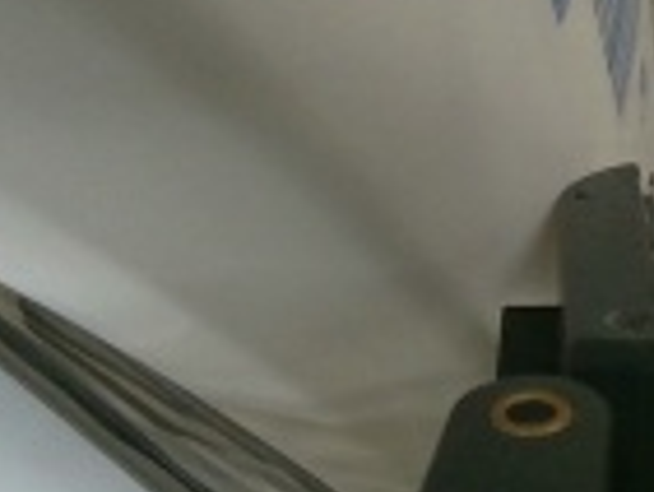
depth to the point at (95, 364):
0.185 m.
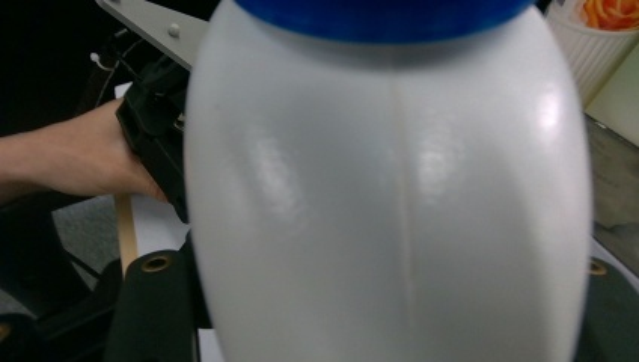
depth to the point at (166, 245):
0.251 m.
